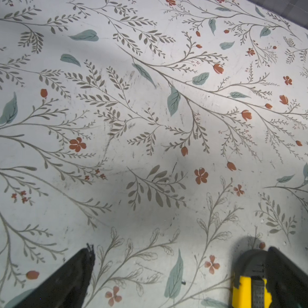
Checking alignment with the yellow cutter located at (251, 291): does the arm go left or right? To bring the tool in line with the yellow cutter located at (251, 291), nudge it right.
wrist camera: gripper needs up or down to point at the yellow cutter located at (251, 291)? For the jaws to point directly at the yellow cutter located at (251, 291), the camera frame direction is down.
